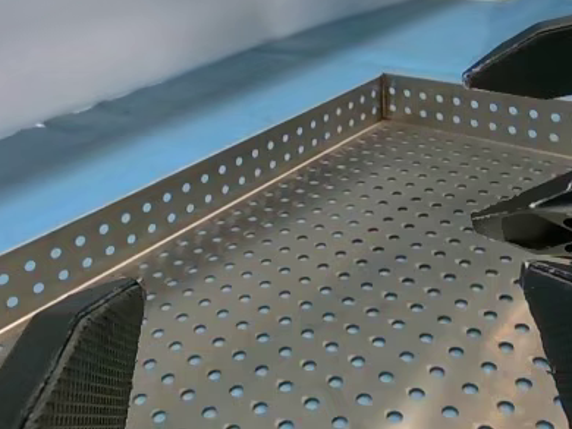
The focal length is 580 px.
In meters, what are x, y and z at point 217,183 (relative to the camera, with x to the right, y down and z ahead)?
(-0.044, -0.019, 0.367)

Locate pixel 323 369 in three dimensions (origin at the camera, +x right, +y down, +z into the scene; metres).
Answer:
(0.016, 0.067, 0.244)

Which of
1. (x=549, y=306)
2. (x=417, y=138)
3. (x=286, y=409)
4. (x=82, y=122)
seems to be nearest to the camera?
(x=549, y=306)

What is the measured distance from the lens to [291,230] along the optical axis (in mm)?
343

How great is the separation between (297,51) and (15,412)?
673 mm

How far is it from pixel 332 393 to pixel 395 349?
36 millimetres

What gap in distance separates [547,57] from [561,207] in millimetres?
79

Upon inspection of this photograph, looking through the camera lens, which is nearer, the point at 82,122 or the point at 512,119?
the point at 512,119

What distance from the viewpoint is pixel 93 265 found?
1.052 ft

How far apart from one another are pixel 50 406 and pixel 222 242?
0.28 m

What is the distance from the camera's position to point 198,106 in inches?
22.06

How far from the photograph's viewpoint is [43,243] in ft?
0.97

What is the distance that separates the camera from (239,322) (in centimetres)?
27.6

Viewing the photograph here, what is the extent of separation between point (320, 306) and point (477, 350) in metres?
0.07

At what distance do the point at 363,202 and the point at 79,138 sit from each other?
0.29m

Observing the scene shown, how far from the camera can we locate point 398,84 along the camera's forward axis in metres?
0.46

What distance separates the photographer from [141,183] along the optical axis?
426 millimetres

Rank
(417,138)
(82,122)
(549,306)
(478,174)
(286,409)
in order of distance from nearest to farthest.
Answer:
(549,306) < (286,409) < (478,174) < (417,138) < (82,122)

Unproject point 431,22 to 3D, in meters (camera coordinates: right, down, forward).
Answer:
(0.193, -0.254, 0.755)

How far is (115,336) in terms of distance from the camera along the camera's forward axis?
88 millimetres

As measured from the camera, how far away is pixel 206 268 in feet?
1.04

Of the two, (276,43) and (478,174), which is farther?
(276,43)

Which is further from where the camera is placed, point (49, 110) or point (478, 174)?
point (49, 110)
